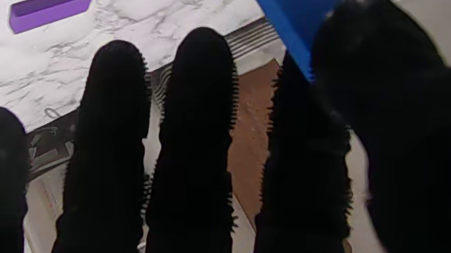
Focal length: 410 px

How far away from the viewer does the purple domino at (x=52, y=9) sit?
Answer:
approximately 191 millimeters
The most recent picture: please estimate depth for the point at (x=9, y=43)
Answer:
approximately 219 millimeters
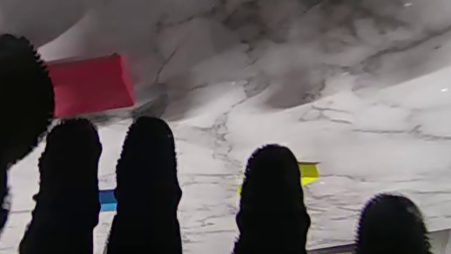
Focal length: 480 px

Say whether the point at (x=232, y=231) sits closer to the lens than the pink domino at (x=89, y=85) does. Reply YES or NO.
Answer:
NO
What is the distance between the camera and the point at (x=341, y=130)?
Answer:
approximately 205 millimeters
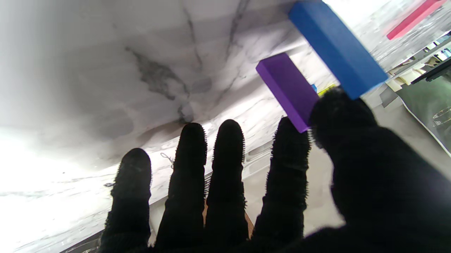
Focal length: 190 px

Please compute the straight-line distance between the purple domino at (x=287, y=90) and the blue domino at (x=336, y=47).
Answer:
approximately 32 millimeters
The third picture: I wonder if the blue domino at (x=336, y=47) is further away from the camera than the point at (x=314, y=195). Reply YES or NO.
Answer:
NO
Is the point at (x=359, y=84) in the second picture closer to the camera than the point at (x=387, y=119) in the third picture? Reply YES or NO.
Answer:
YES
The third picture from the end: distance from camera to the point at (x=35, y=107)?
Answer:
approximately 406 millimeters
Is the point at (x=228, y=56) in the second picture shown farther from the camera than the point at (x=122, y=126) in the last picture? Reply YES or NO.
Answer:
YES
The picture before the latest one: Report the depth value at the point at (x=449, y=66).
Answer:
approximately 159 millimeters
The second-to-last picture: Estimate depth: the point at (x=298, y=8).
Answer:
approximately 113 millimeters
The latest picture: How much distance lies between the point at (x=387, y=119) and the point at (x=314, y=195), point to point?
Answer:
approximately 580 millimeters
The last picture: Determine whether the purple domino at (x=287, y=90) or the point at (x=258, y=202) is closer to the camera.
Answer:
the purple domino at (x=287, y=90)
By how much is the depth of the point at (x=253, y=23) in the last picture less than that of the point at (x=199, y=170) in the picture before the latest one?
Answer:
159 millimeters
